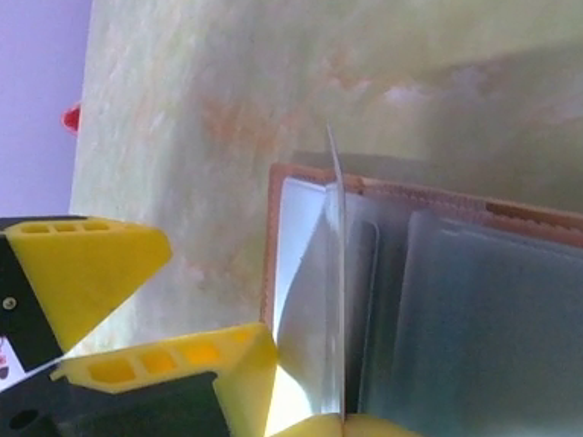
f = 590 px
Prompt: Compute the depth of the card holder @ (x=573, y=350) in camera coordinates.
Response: 9.5 cm

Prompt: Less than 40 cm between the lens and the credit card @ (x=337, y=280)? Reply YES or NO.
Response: YES

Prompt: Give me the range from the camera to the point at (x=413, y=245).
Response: 12.9 cm

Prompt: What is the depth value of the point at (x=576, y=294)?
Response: 9.5 cm

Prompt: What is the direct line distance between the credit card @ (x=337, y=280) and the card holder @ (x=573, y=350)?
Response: 6.5 cm

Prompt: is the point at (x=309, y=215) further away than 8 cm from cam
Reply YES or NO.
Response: YES

